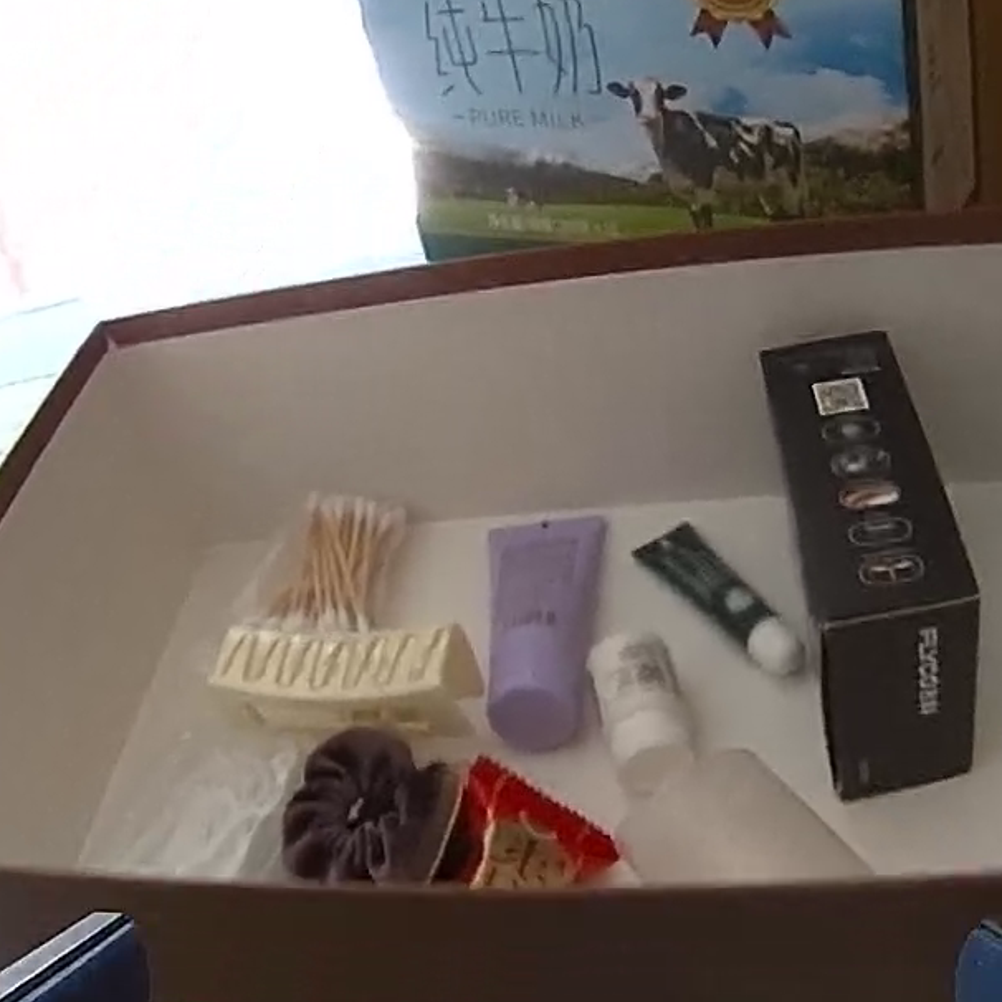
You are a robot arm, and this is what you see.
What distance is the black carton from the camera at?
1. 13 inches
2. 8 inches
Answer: 1. 13 inches
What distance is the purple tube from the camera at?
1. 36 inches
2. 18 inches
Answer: 2. 18 inches
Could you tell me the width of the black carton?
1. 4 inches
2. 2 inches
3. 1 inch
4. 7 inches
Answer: 2. 2 inches
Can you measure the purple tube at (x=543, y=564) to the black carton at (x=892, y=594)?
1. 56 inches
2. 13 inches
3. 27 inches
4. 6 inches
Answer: 4. 6 inches
